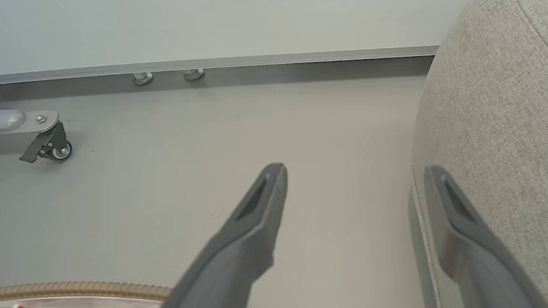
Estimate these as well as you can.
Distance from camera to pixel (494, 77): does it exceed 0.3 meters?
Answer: No
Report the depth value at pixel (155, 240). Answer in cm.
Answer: 51.8 centimeters
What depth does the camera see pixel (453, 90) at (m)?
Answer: 0.222 meters
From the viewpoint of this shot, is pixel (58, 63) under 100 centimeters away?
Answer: Yes
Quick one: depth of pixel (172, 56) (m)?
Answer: 0.632 meters
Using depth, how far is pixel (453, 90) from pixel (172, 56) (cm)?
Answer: 52.0 centimeters
